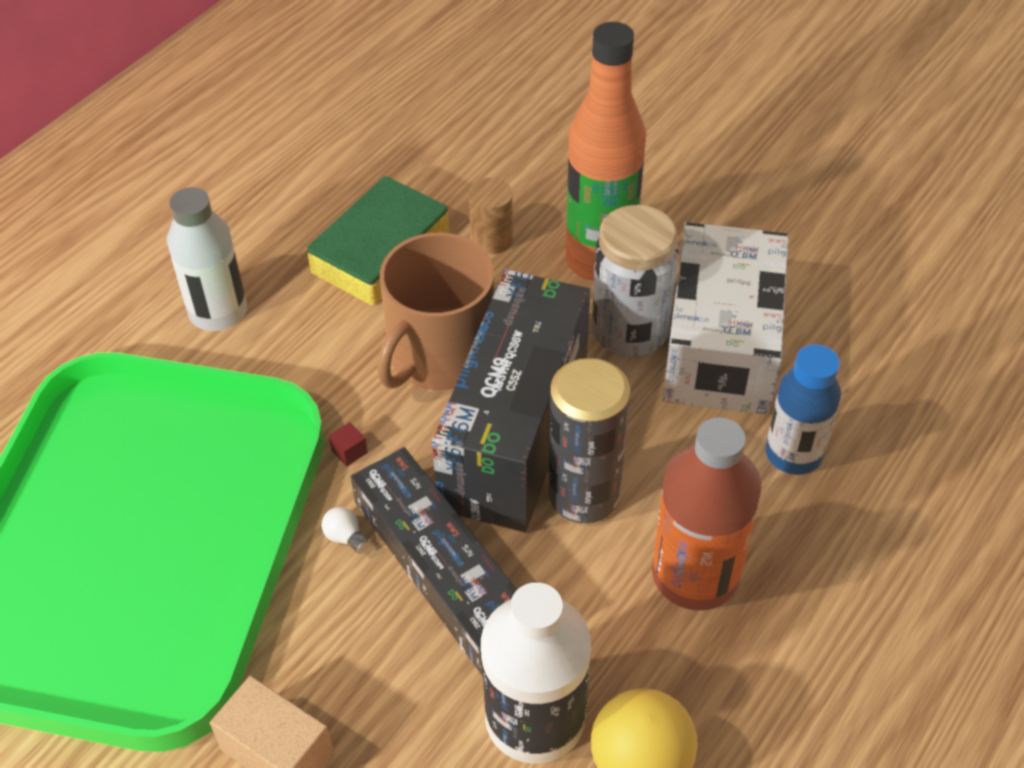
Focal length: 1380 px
depth of the bottle at [804, 411]
Use mm. Digits only. 980
Report the depth value at the cylinder at [491, 214]. Use mm. Digits only. 1147
how far away is the tray at [144, 543] from the camera in this shot
Use mm. Digits only. 1003
Work out how far the spot at pixel [478, 238] is from the camera's viewpoint. Use mm. Digits only. 1174
For this image, determine the depth of the spot at pixel [506, 435]. Use mm. Digits only. 954
